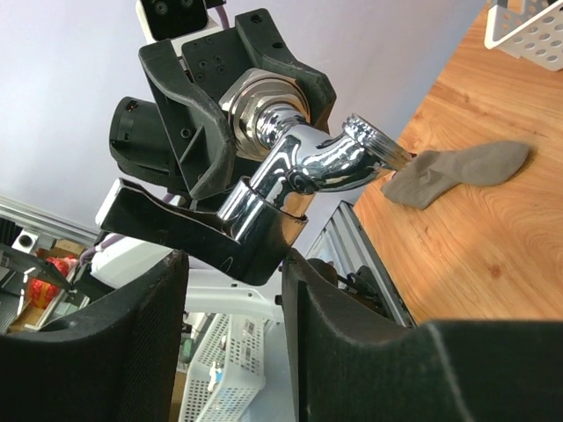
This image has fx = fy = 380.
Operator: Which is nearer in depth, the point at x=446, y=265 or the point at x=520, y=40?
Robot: The point at x=520, y=40
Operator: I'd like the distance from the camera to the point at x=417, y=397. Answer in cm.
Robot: 4.6 cm
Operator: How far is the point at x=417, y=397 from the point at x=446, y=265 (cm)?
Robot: 46.7 cm
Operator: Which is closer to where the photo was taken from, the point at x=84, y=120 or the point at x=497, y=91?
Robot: The point at x=497, y=91
